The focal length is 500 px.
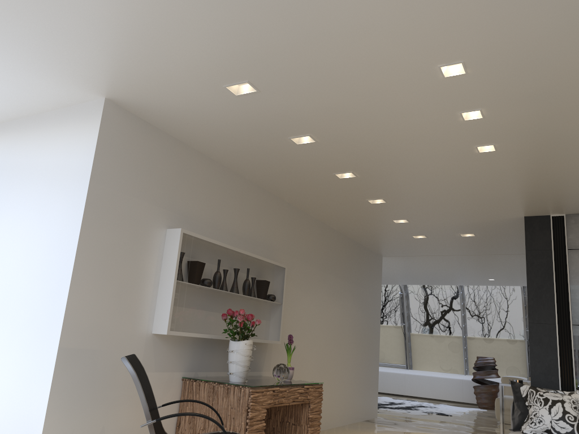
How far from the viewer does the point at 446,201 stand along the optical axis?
593 centimetres

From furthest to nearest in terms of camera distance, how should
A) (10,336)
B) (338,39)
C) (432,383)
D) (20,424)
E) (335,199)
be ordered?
(432,383) → (335,199) → (10,336) → (20,424) → (338,39)

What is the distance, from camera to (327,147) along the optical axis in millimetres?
4619

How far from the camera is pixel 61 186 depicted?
3.97 m

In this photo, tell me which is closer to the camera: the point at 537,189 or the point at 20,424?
the point at 20,424

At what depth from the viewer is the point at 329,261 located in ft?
24.7

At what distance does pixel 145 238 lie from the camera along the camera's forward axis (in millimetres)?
4287

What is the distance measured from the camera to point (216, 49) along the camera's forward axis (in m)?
3.21

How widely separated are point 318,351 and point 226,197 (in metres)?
2.91

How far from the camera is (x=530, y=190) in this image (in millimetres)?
5333

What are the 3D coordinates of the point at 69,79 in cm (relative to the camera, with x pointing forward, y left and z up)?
(376, 165, 103)

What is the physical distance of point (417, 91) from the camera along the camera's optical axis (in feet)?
11.5

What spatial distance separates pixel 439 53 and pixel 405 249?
6.05 meters

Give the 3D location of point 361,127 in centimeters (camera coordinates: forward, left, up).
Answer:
(417, -59, 74)

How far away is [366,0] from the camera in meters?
2.65

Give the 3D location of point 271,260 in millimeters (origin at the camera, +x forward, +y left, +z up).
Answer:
(5736, 210, -501)

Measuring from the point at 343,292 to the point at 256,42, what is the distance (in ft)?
17.8

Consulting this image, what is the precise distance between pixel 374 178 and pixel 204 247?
194 centimetres

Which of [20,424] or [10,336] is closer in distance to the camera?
[20,424]

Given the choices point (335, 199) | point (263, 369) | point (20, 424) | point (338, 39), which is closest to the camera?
point (338, 39)

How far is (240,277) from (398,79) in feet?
8.78

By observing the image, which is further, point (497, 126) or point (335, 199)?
point (335, 199)

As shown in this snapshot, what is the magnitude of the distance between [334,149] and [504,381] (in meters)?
8.12
